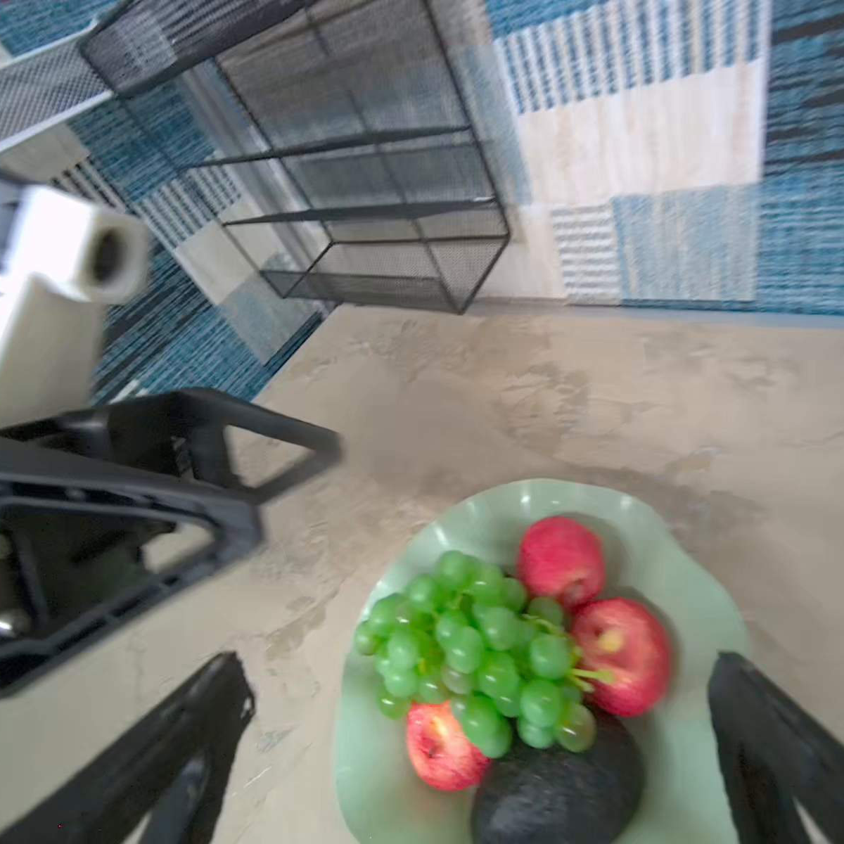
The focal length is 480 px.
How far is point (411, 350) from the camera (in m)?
0.609
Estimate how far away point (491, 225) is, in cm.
53.2
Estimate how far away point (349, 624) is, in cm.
38.4
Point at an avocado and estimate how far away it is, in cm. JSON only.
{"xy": [553, 795], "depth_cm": 21.4}
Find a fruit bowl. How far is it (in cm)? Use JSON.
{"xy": [394, 807], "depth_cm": 23.8}
